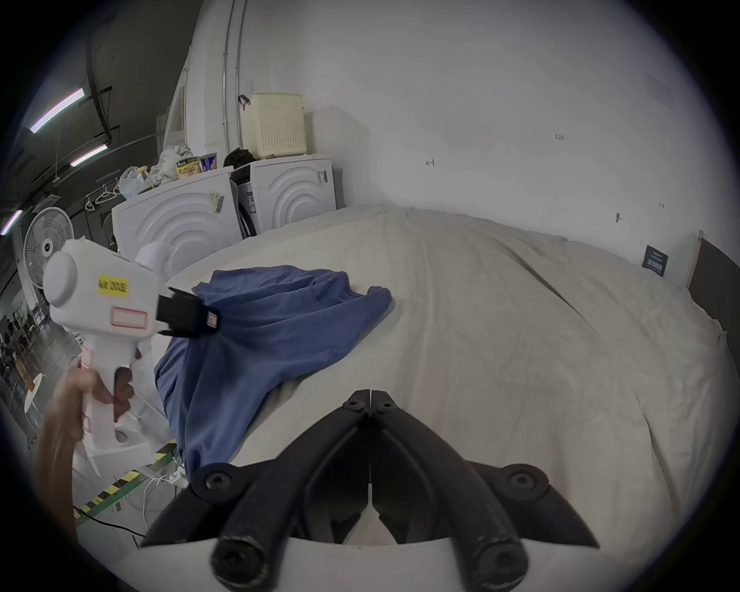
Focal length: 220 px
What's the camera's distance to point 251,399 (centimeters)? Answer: 19.4 centimeters
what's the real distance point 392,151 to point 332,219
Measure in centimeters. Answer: 58.4 centimeters
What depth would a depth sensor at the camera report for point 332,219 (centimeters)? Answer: 92.2 centimeters
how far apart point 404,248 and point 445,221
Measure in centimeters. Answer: 37.4 centimeters
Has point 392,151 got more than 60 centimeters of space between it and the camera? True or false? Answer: True
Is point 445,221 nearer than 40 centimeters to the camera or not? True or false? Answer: False
